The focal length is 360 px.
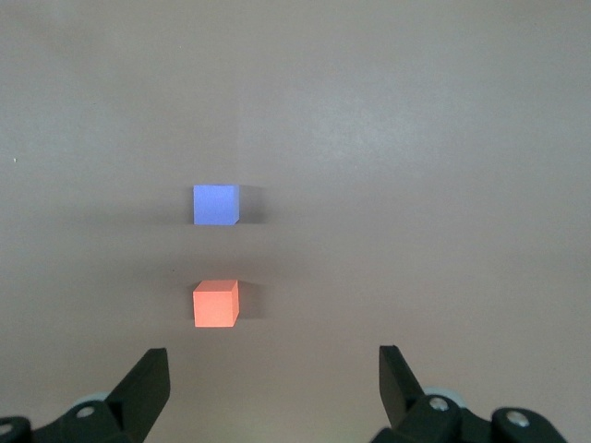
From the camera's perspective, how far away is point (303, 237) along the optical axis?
614mm

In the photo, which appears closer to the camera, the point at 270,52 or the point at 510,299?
the point at 270,52

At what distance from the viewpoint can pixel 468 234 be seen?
0.613 m

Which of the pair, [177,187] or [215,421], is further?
[215,421]

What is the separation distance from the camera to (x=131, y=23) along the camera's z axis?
0.555 meters

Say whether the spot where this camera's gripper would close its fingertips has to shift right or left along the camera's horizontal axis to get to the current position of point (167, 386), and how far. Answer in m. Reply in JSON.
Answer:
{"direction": "left", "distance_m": 0.045}

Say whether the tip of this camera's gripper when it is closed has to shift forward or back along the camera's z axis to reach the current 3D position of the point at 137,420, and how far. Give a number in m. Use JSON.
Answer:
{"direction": "back", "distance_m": 0.043}

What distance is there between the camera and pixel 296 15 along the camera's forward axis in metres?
0.554

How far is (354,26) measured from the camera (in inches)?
21.95

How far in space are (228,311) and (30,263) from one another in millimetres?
365

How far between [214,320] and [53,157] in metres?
0.382

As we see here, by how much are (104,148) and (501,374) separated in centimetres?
80.9

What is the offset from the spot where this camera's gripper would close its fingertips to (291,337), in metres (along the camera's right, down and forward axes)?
(-0.001, 0.147, 0.480)

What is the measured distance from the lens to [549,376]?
65.7cm

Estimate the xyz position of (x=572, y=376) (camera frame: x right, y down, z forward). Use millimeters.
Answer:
(510, 284, 657)

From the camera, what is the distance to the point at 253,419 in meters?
0.671

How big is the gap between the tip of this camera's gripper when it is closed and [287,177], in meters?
0.454

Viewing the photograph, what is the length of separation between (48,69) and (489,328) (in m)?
0.867

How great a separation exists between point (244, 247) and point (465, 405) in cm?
51.1

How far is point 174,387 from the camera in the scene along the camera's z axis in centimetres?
65.9

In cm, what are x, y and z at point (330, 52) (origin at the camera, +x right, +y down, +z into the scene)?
(5.1, -27.1, 56.4)

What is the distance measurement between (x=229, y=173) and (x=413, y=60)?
347mm

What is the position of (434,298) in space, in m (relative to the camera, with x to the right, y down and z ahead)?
(0.242, 0.134, 0.632)

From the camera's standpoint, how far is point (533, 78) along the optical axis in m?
0.571

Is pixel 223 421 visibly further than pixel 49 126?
Yes
